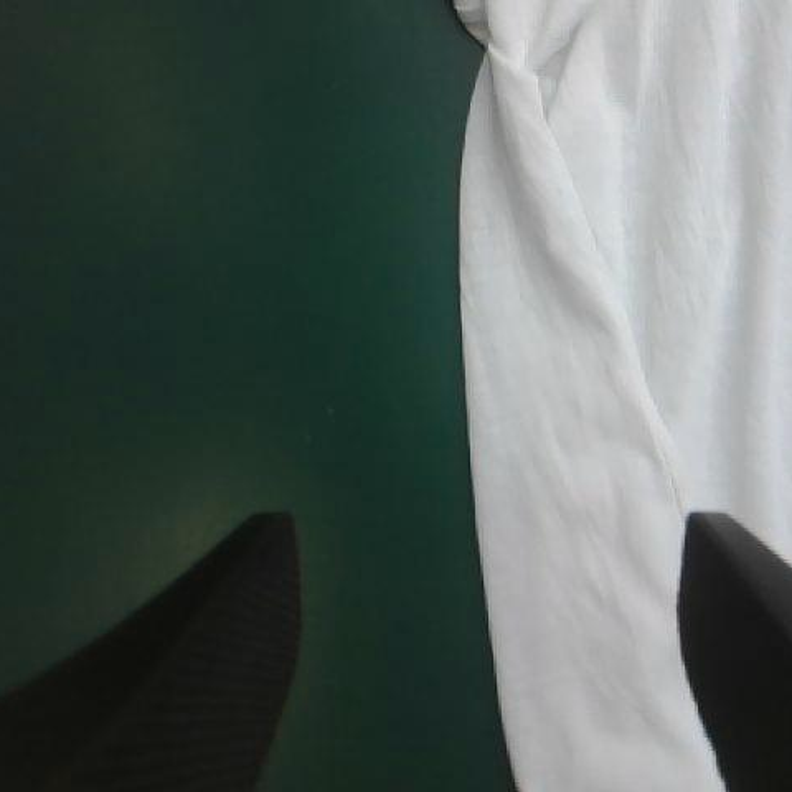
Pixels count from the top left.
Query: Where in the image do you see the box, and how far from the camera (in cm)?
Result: This photo doesn't show any box.
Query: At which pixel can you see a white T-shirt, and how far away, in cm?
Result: (758, 248), 31.6 centimeters
